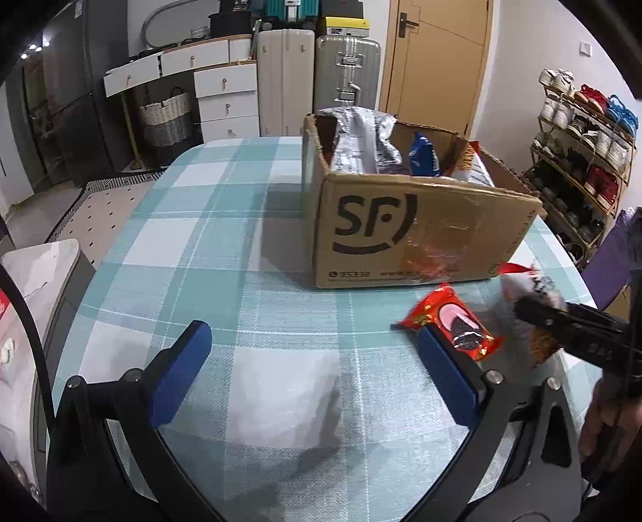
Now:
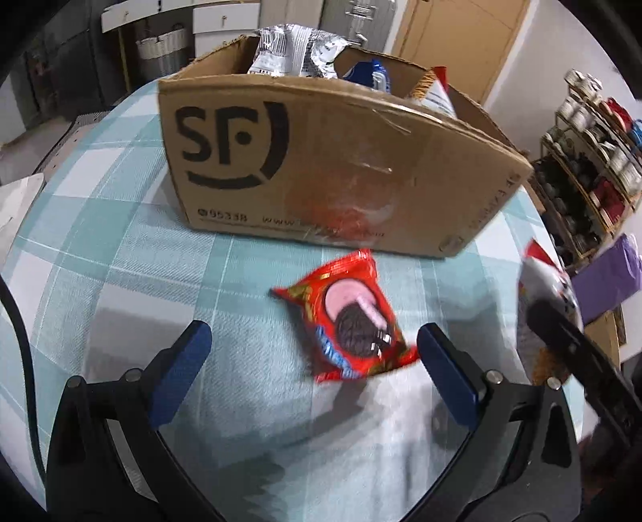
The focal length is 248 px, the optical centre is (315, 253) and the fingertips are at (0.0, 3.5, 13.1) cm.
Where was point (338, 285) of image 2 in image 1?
[443, 308]
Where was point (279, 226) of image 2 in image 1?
[390, 277]
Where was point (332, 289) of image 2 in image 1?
[441, 311]
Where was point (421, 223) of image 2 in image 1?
[478, 257]
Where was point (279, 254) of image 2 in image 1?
[387, 298]
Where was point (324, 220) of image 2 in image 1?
[421, 267]
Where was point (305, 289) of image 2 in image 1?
[423, 316]
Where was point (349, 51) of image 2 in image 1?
[397, 127]
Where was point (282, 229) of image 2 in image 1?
[392, 279]
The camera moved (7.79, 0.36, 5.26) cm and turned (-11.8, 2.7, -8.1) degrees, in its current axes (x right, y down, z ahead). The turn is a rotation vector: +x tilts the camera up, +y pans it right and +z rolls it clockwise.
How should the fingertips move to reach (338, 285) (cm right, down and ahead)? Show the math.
Same point in image 1: (443, 308)
Lens distortion: too large to triangulate
Depth by eye ≈ 13.8 cm
Right of the camera = (x - centre x) * depth / focal length = (338 - 315) * 13.8 / 248 = 1.3 cm
Down from the camera = (y - centre y) * depth / focal length = (285 - 253) * 13.8 / 248 = 1.8 cm
Offset = (right, down, depth) - fingertips = (1.3, 1.8, 13.8) - (0.0, 3.5, 13.1) = (1.3, -1.7, 0.7) cm
Is that point where the fingertips would close? maybe
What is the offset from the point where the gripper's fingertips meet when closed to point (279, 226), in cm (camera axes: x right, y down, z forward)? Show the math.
Same point in image 1: (390, 277)
Lens distortion: small
Without the rotation = (390, 277) rotated by (11.8, -2.7, 8.1) degrees = (377, 235)
Parallax in x = 377 - 279 = 98 px
Pixels from centre = 377 - 315 = 62 px
Depth = (focal length * move right - pixels from centre * move ahead) / parallax = (248 * 7.79 - 62 * 5.26) / 98 = (1931.92 - 326.12) / 98 = 1605.8 / 98 = 16.4 cm
Right of the camera = (x - centre x) * depth / focal length = (279 - 315) * 16.4 / 248 = -2.4 cm
Down from the camera = (y - centre y) * depth / focal length = (226 - 253) * 16.4 / 248 = -1.8 cm
Offset = (right, down, depth) - fingertips = (-2.4, -1.8, 16.4) - (0.0, 3.5, 13.1) = (-2.4, -5.3, 3.3) cm
Is that point where the fingertips would close? no
